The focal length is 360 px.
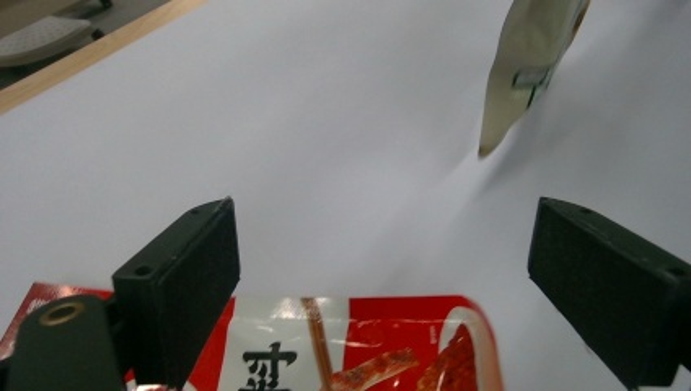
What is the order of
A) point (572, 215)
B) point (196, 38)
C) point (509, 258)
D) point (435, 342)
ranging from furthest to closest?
point (196, 38), point (509, 258), point (435, 342), point (572, 215)

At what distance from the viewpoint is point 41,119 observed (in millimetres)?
287

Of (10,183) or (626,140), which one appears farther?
(10,183)

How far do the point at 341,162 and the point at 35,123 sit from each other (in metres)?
0.261

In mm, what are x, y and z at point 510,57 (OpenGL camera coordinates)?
(74, 62, -158)

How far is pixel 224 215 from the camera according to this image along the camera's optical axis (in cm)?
8.9

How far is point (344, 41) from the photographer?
0.298 m

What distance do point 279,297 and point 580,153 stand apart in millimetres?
188

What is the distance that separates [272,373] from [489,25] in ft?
0.969

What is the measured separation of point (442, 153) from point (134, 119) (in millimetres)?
233

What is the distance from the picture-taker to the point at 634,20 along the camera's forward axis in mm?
269

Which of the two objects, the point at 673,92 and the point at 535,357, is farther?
the point at 673,92

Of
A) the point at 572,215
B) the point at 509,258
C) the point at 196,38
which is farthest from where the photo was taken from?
the point at 196,38

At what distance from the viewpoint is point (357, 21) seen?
1.024 feet

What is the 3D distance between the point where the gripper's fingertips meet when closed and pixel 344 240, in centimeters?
8.1

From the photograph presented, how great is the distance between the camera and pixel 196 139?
25.2 cm

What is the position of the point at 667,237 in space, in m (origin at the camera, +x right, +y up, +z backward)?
(0.158, -0.020, -0.172)

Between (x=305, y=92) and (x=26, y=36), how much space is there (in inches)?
68.66

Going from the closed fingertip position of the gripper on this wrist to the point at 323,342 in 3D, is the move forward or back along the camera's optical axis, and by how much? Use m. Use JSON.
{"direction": "forward", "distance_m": 0.038}

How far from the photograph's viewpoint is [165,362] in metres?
0.064

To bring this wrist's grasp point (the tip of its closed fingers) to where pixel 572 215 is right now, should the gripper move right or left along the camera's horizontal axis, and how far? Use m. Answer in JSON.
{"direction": "right", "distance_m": 0.044}

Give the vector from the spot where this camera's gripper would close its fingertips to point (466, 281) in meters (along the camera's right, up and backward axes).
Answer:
(0.049, -0.034, -0.059)

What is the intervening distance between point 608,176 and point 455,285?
11.0 cm

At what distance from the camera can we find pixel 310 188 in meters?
0.215

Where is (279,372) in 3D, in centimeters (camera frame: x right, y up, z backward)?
(-2.8, -7.5, -14.9)

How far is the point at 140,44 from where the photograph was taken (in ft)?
1.096

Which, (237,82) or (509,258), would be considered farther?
(237,82)
